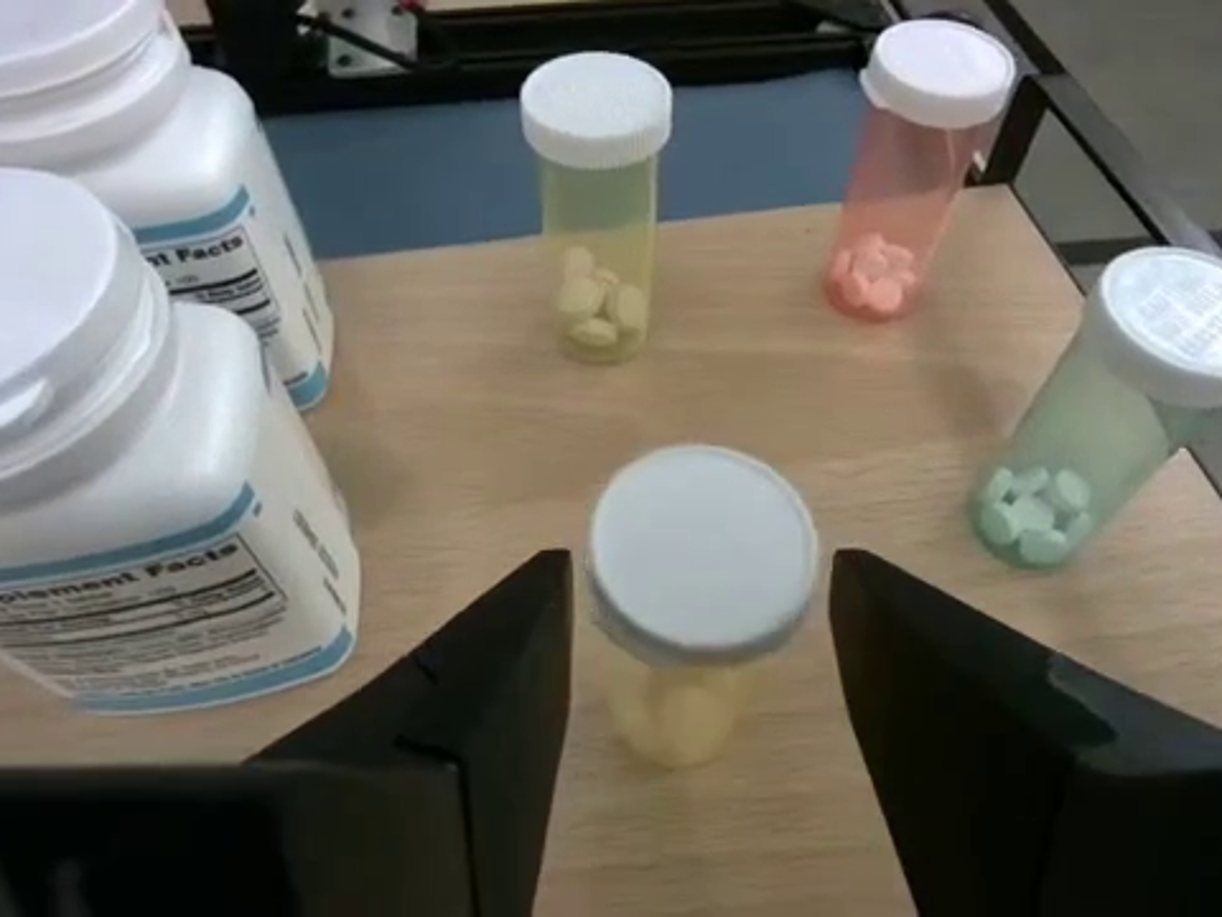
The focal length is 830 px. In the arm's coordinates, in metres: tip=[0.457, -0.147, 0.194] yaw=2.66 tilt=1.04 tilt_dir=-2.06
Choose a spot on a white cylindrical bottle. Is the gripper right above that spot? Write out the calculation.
White cylindrical bottle: pixel (85, 500)
Spot straight below the gripper: (705, 706)
Error right in the image ≈ -0.076 m
Error up in the image ≈ 0.001 m
Image right, in the arm's axes = (cos(yaw), sin(yaw)) = (cos(2.66), sin(2.66)) = (-0.886, 0.463)
Image up, in the arm's axes = (-sin(yaw), cos(yaw)) = (-0.463, -0.886)
Move = error right * image right + error up * image up = -0.076 * (-0.886, 0.463) + 0.001 * (-0.463, -0.886) = (0.067, -0.036) m
New position = tip + move = (0.457, -0.147) + (0.067, -0.036) = (0.524, -0.183) m
Distance to move = sqrt(0.067^2 + (-0.036)^2) = 0.076 m
Lined up (within 0.02 m)? 0.076 >= 0.02, so no
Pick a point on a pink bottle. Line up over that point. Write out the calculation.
Pink bottle: pixel (940, 75)
Spot straight below the gripper: (705, 706)
Error right in the image ≈ 0.044 m
Error up in the image ≈ 0.097 m
Image right, in the arm's axes = (cos(yaw), sin(yaw)) = (cos(2.66), sin(2.66)) = (-0.886, 0.463)
Image up, in the arm's axes = (-sin(yaw), cos(yaw)) = (-0.463, -0.886)
Move = error right * image right + error up * image up = 0.044 * (-0.886, 0.463) + 0.097 * (-0.463, -0.886) = (-0.084, -0.066) m
New position = tip + move = (0.457, -0.147) + (-0.084, -0.066) = (0.373, -0.213) m
Distance to move = sqrt((-0.084)^2 + (-0.066)^2) = 0.107 m
Lined up before the move (within 0.02 m)? 0.107 >= 0.02, so no
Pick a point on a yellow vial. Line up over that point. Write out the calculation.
Yellow vial: pixel (594, 98)
Spot straight below the gripper: (705, 706)
Error right in the image ≈ -0.021 m
Error up in the image ≈ 0.085 m
Image right, in the arm's axes = (cos(yaw), sin(yaw)) = (cos(2.66), sin(2.66)) = (-0.886, 0.463)
Image up, in the arm's axes = (-sin(yaw), cos(yaw)) = (-0.463, -0.886)
Move = error right * image right + error up * image up = -0.021 * (-0.886, 0.463) + 0.085 * (-0.463, -0.886) = (-0.021, -0.085) m
New position = tip + move = (0.457, -0.147) + (-0.021, -0.085) = (0.436, -0.232) m
Distance to move = sqrt((-0.021)^2 + (-0.085)^2) = 0.088 m
Lined up before the move (within 0.02 m)? 0.088 >= 0.02, so no
